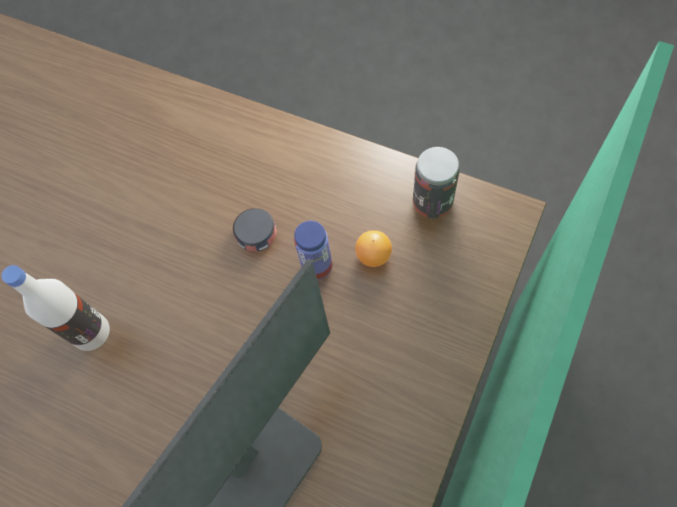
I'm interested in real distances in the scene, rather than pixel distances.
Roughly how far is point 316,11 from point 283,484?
5.835ft

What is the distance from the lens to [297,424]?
118.6 centimetres

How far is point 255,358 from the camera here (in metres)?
0.85

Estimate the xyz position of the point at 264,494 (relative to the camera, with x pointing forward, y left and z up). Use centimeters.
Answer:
(114.1, 12.8, -41.7)

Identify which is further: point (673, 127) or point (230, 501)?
point (673, 127)

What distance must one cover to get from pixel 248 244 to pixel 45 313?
0.39 m

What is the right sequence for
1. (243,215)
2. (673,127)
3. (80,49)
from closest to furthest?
(243,215) → (80,49) → (673,127)

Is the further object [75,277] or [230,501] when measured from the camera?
[75,277]

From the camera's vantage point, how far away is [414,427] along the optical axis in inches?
46.49

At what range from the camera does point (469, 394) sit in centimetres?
119.8

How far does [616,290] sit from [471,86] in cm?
81.5

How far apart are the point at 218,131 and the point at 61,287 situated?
20.47 inches

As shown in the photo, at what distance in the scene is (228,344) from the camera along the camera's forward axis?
4.150 ft

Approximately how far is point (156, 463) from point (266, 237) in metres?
0.62

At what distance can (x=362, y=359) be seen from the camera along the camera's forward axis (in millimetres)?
1237

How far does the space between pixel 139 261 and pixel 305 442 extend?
1.650 feet

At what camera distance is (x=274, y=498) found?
113.7 cm

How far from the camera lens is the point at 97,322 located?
1.24 metres

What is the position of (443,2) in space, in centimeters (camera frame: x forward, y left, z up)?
(236.6, -37.7, 90.0)

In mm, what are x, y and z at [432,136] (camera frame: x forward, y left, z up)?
(2140, -305, 379)

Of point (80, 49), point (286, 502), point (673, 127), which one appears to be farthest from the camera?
point (673, 127)

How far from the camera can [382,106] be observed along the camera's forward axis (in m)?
2.20
